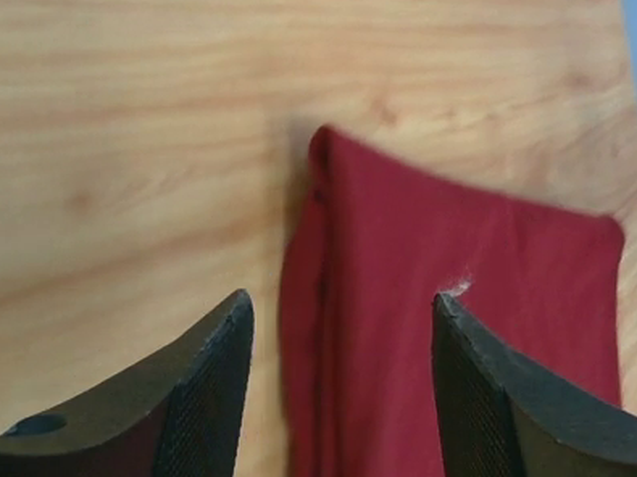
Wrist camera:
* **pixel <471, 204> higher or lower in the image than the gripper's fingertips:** higher
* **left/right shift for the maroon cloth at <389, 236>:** 1.8 cm right
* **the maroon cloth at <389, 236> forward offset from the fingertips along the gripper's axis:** 7.4 cm
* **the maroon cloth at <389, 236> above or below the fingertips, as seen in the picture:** above
